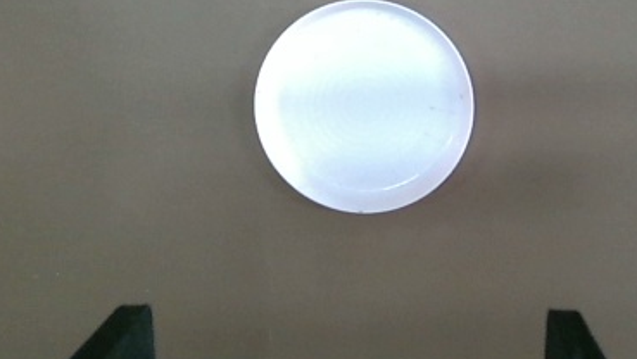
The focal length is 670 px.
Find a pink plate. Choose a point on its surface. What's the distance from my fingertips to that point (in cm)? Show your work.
Where the fingertips would meet: at (357, 325), depth ≈ 16.4 cm
Pink plate: at (363, 106), depth ≈ 58.0 cm
Forward = object depth - fingertip depth = 58.0 - 16.4 = 41.6 cm
Right of the fingertips ≈ -2.2 cm
Down from the fingertips ≈ -3.9 cm
Distance = √(forward² + right² + down²) = √(41.6² + (-2.2)² + (-3.9)²) = 41.8 cm
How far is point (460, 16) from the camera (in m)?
0.570
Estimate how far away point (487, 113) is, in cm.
58.4
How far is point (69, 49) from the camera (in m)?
0.575
